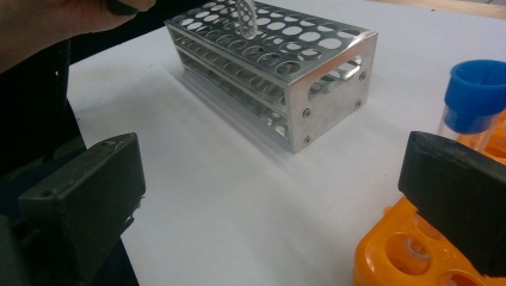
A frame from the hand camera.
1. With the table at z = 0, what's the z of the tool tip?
9.3 cm
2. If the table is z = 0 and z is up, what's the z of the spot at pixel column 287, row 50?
7.4 cm
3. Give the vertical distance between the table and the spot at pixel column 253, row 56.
7.3 cm
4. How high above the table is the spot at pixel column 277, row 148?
0.0 cm
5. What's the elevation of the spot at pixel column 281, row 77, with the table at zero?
7.3 cm
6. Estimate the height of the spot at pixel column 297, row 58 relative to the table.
7.4 cm
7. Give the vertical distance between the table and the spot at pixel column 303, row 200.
0.0 cm
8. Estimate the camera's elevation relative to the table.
17.8 cm
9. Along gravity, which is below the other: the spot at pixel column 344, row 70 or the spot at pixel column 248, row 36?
the spot at pixel column 344, row 70
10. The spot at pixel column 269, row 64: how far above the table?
7.3 cm
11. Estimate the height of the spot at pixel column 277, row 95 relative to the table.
5.4 cm
